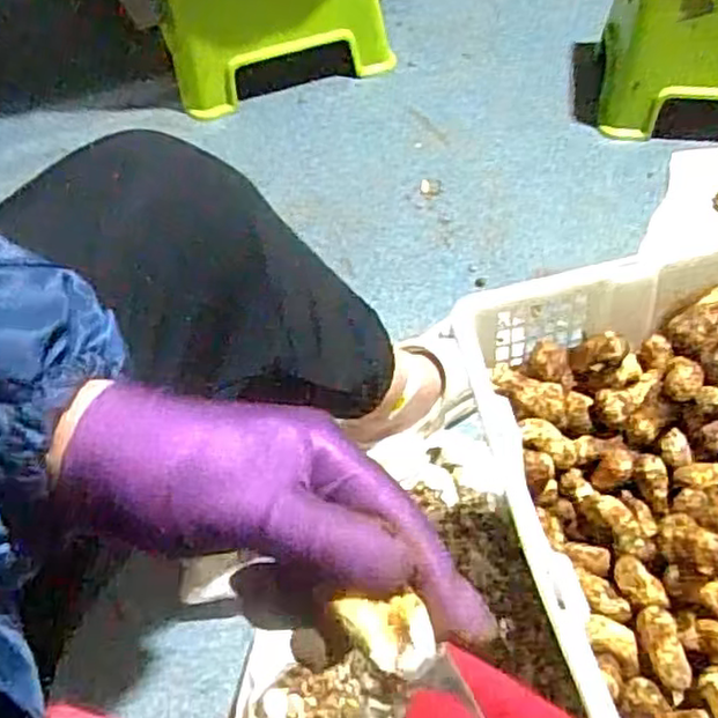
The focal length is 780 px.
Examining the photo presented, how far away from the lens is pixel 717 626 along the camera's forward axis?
510 mm

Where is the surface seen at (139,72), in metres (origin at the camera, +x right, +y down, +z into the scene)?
(-0.382, -0.501, 1.347)

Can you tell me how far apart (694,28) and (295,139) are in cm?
61.3

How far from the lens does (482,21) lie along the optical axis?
1366 millimetres

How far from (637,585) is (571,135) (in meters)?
0.831

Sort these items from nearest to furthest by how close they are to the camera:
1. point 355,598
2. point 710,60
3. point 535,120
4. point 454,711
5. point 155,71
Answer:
1. point 454,711
2. point 355,598
3. point 710,60
4. point 535,120
5. point 155,71

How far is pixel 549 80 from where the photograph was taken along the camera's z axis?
49.87 inches

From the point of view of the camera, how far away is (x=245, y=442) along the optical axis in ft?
0.890

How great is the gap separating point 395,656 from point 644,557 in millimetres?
360

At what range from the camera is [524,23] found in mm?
1366

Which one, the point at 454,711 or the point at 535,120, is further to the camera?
the point at 535,120

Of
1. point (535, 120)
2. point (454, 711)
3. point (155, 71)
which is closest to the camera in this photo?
point (454, 711)

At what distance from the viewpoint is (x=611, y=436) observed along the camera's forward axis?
0.617 m

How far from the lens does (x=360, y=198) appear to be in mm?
1126

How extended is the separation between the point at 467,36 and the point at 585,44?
209 mm

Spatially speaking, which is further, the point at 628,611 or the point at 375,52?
the point at 375,52

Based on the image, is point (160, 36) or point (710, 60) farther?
point (160, 36)

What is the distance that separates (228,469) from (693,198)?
0.979 meters

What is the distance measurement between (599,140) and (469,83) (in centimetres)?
25.4

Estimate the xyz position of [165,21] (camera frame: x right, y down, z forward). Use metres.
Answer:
(-0.324, -0.568, 1.290)

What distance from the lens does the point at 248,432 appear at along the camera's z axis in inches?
10.78

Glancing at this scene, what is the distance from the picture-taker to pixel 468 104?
124.4 centimetres

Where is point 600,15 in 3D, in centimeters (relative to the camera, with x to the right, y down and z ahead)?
(43.8, -62.4, 133.5)
